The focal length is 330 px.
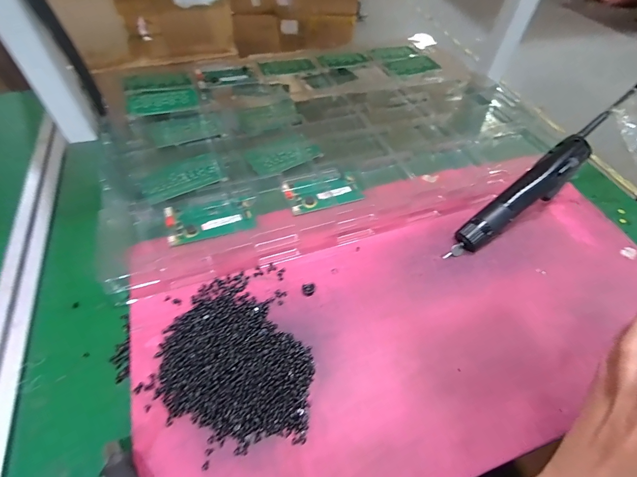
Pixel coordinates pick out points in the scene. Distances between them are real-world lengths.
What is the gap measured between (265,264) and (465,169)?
1.063 ft

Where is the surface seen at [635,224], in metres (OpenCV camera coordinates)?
(0.441, -0.020, 0.465)

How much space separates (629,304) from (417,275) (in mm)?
235

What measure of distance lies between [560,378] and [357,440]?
8.31 inches

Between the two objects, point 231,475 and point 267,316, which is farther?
point 267,316

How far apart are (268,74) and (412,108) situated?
0.269 m

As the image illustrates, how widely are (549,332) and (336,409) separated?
0.247 metres

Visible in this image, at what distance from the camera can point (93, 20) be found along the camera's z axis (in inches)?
31.00

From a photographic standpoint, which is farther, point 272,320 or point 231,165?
point 231,165

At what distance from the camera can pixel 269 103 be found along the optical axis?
23.15 inches

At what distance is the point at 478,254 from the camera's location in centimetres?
41.8

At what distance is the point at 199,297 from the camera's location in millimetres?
364

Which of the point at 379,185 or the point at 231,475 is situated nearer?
the point at 231,475

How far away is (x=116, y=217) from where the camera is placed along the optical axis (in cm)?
39.2

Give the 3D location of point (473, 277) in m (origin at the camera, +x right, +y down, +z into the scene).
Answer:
(0.186, 0.047, 0.402)

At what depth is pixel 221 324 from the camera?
0.334 meters

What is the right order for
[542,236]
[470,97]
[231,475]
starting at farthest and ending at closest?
[470,97] > [542,236] > [231,475]

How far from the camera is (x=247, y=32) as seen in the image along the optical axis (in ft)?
6.578

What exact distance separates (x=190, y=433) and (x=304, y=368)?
0.111 metres

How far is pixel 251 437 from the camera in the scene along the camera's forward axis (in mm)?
288

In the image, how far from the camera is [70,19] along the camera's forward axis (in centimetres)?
76.0

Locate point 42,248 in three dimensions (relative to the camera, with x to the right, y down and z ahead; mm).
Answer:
(-335, 12, 405)

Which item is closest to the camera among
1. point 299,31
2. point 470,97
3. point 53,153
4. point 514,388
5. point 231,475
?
point 231,475
